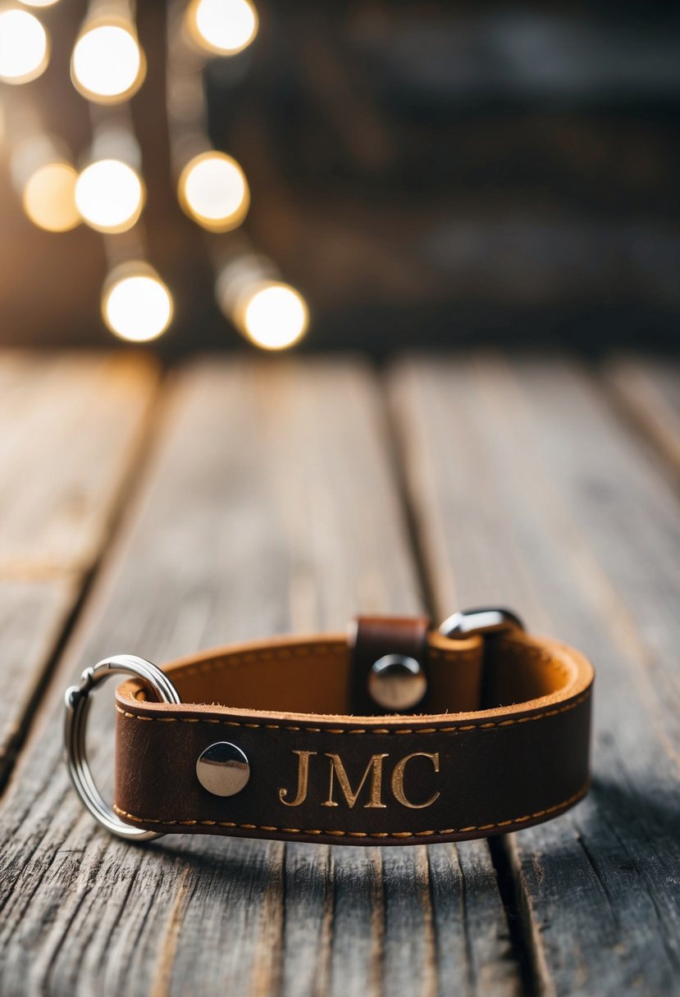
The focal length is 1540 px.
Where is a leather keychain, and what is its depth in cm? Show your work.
Location: (348, 733)
Edges: (69, 753), (587, 717)
Size in the image = √((587 - 69)² + (753 - 717)²) = 519 px
Actual size ≈ 9.9 cm
Depth = focal length · actual size / size in the image = 1540 · 9.9 / 519 = 29.4 cm
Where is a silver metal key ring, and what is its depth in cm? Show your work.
Location: (79, 730)
Edges: (96, 817), (118, 654)
Size in the image = √((118 - 96)² + (817 - 654)²) = 164 px
Actual size ≈ 3.2 cm
Depth = focal length · actual size / size in the image = 1540 · 3.2 / 164 = 30.0 cm
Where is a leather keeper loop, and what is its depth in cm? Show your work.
Location: (381, 646)
Edges: (352, 711), (408, 616)
Size in the image = √((408 - 352)² + (711 - 616)²) = 110 px
Actual size ≈ 2.4 cm
Depth = focal length · actual size / size in the image = 1540 · 2.4 / 110 = 33.6 cm
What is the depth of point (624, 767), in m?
0.331
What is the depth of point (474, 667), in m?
0.339
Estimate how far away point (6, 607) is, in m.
0.413
